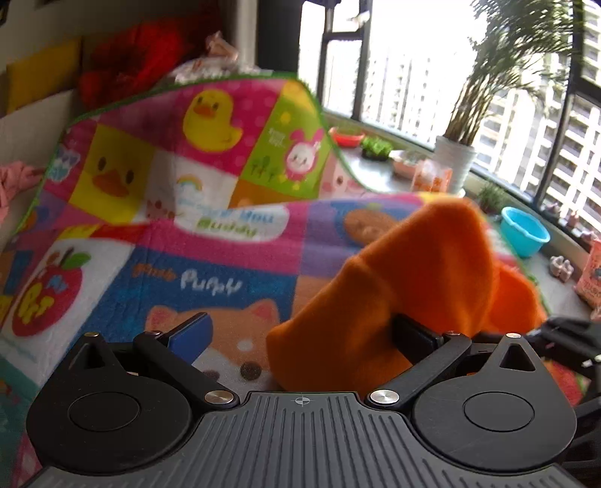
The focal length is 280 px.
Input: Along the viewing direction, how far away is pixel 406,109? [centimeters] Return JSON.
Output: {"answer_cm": 225.4}
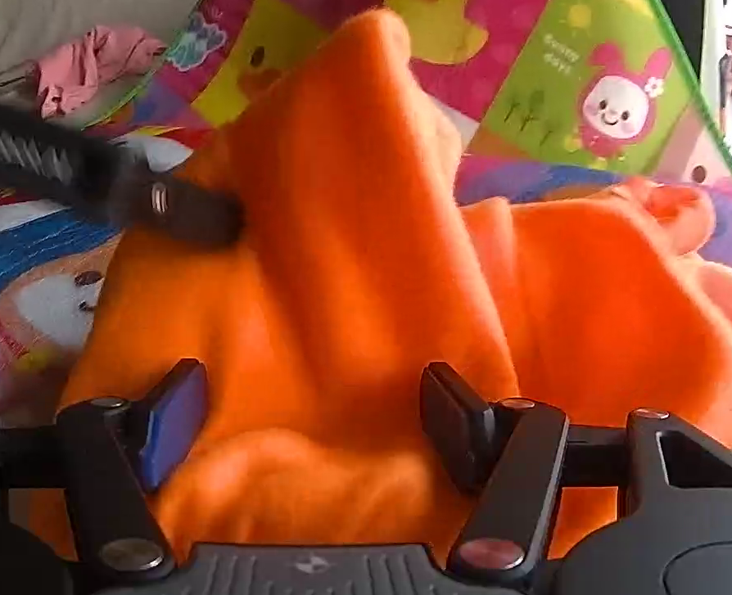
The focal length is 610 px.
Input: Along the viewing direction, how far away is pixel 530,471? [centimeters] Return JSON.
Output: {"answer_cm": 7.8}
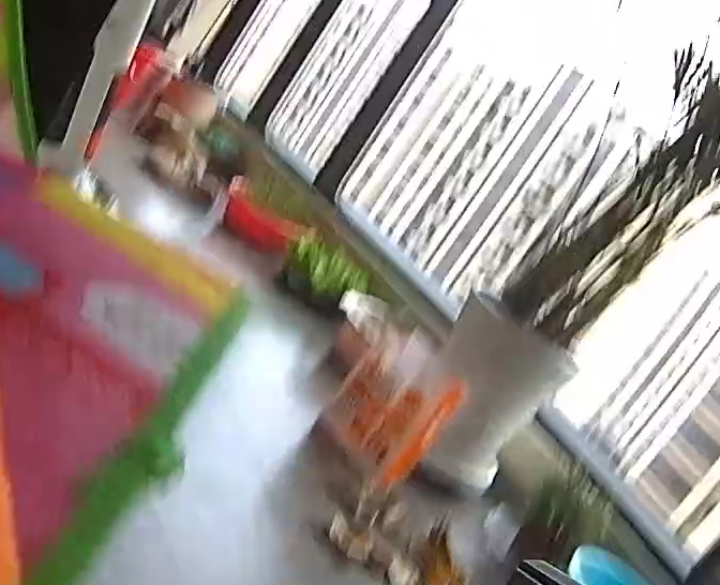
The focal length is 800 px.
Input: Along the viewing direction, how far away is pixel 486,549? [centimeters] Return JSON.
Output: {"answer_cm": 172.3}
